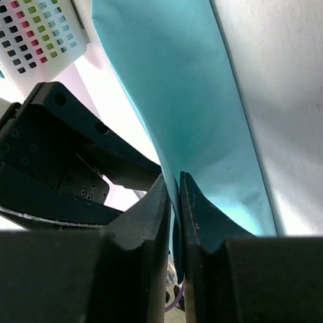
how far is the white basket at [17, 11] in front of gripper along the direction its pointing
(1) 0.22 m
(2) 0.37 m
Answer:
1
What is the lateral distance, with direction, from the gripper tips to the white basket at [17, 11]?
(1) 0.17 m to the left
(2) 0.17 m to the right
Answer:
1
